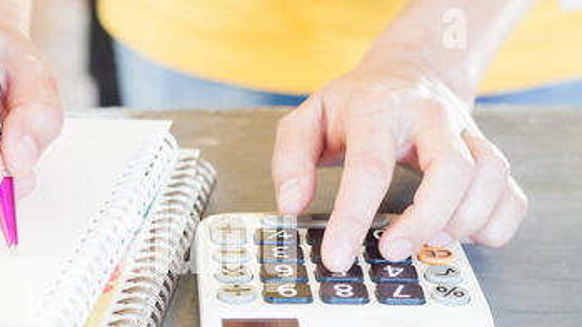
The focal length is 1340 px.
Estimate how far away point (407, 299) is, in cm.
51.3
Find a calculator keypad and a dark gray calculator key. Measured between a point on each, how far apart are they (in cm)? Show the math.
Calculator keypad: pixel (324, 282), depth: about 52.6 cm
Dark gray calculator key: pixel (287, 292), depth: about 51.8 cm
Gap in the image plane: about 1.5 cm
Depth gap = 52.6 - 51.8 = 0.8 cm
Distance = sqrt(gap in the image plane^2 + depth gap^2) = sqrt(1.5^2 + 0.8^2) = 1.7 cm
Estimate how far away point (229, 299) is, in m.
0.516
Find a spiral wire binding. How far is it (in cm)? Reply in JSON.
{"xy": [154, 277], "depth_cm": 53.1}
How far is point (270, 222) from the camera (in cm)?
57.1
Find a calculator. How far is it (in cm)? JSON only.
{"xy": [337, 311], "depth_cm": 51.0}
